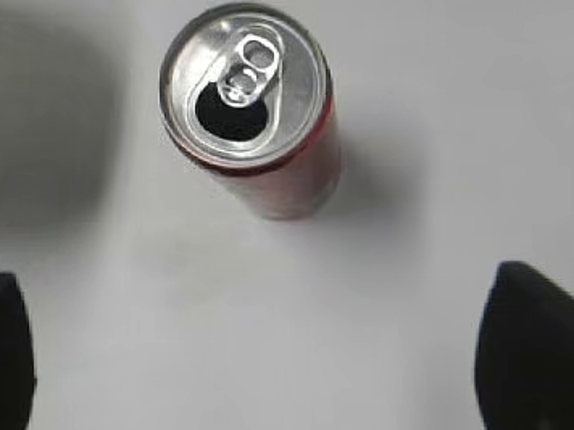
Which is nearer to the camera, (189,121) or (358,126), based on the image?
(189,121)

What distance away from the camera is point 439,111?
37.5cm

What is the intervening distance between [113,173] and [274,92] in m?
0.17

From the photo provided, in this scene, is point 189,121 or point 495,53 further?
point 495,53

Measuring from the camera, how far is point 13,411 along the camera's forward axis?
11.4 cm

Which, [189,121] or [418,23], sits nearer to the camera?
[189,121]

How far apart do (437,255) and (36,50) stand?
0.23 metres

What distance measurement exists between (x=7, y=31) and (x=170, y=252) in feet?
0.48

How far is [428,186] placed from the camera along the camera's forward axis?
37.2 centimetres

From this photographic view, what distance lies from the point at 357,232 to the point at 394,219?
0.72 inches

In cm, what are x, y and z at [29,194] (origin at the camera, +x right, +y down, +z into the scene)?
(-12.9, -1.1, 39.3)

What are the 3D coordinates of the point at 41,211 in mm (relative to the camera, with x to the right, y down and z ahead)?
(-122, -2, 391)

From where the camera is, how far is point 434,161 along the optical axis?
0.37 meters

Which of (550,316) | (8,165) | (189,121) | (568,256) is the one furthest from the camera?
(8,165)

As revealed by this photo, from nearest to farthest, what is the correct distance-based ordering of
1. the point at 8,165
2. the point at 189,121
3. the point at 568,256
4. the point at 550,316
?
the point at 550,316, the point at 189,121, the point at 568,256, the point at 8,165

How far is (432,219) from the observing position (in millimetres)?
370

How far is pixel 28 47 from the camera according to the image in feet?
1.32

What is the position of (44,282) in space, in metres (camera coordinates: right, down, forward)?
(-0.119, 0.033, 0.387)

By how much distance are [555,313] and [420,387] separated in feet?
0.88

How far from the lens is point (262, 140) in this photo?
24.3 centimetres

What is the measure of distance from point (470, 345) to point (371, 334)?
0.143 ft

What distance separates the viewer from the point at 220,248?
0.38 m

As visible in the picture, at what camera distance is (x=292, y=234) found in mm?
376
